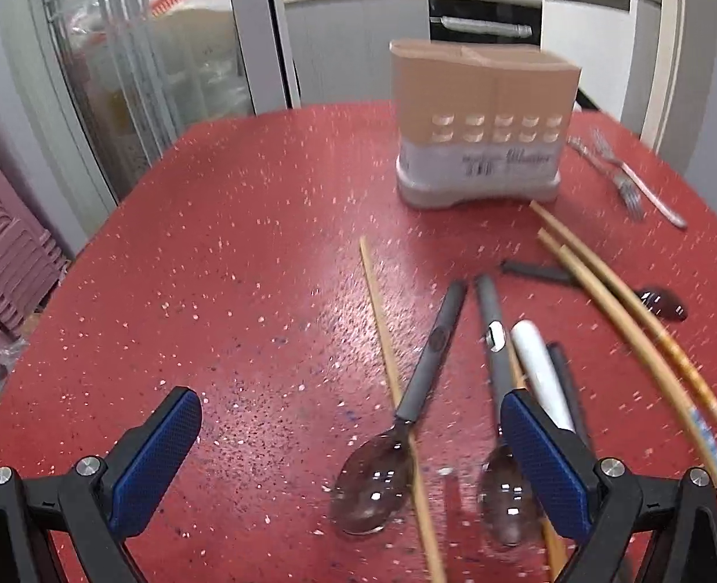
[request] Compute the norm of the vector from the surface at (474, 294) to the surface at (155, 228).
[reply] approx. 30.7 centimetres
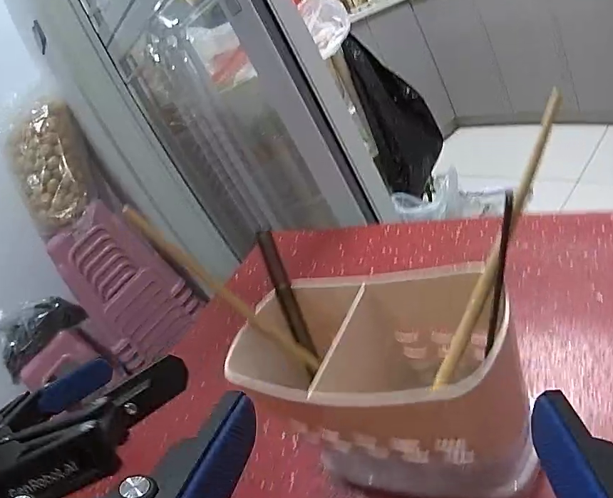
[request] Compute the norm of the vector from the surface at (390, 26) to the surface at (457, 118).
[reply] approx. 59.8 centimetres
